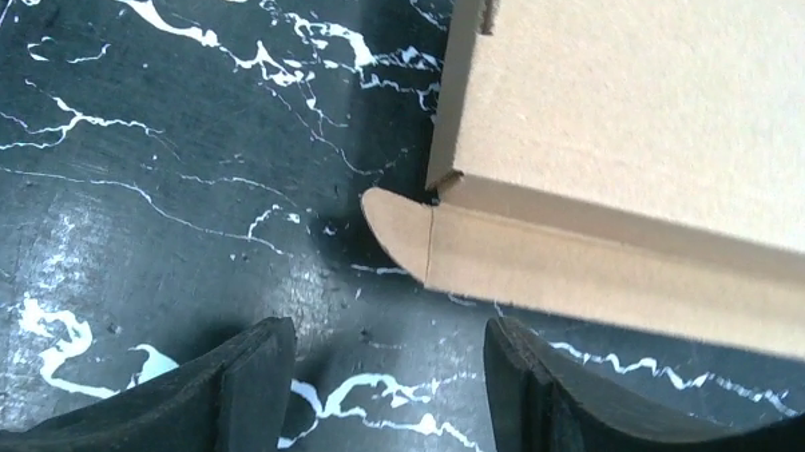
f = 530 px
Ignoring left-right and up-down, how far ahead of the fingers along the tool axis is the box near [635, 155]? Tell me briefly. Around 4.0 centimeters to go.
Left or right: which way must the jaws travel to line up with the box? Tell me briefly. Right!
